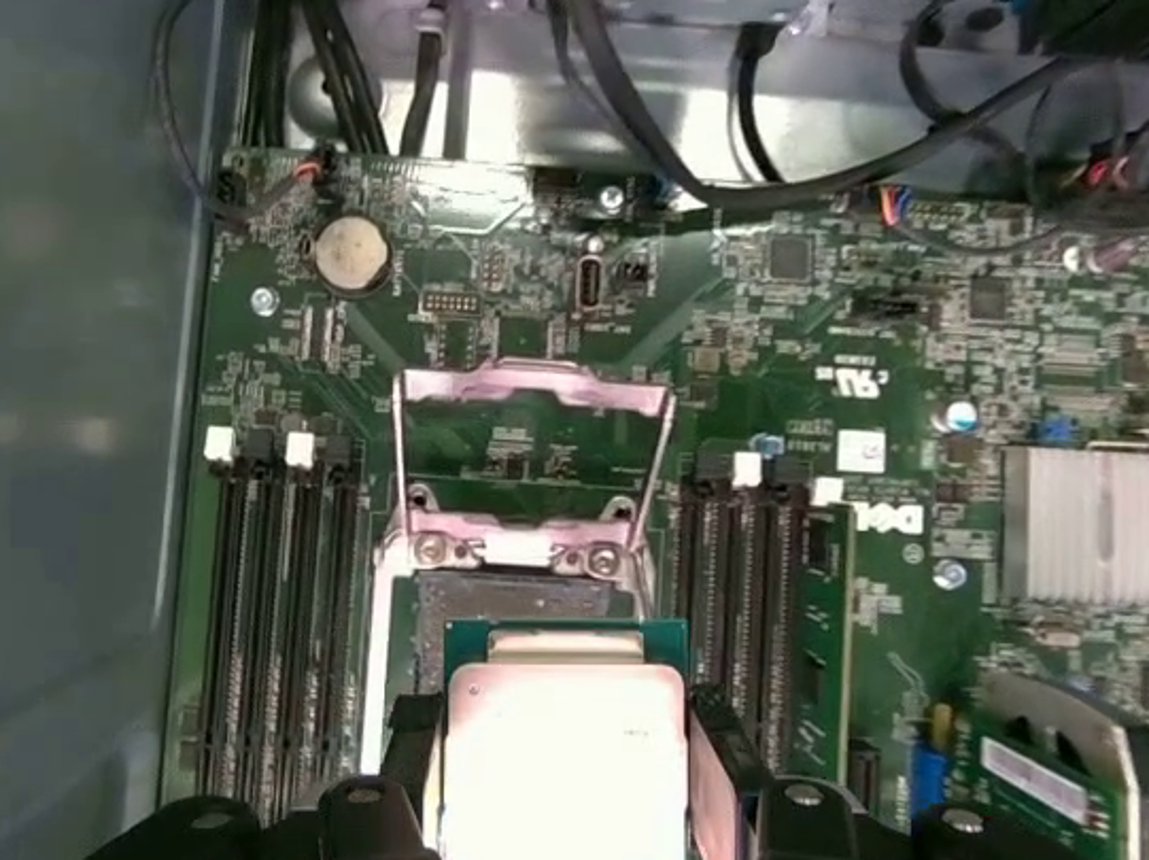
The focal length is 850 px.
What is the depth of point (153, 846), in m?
0.096
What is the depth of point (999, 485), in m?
0.235
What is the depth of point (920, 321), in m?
0.239
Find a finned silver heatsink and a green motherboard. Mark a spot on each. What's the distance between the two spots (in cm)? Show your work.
Finned silver heatsink: at (1094, 536), depth ≈ 22.2 cm
Green motherboard: at (863, 366), depth ≈ 23.7 cm
Offset across the image ≈ 7.2 cm
Depth offset = 23.7 - 22.2 = 1.5 cm
Total distance = √(offset across the image² + depth offset²) = √(7.2² + 1.5²) = 7.4 cm
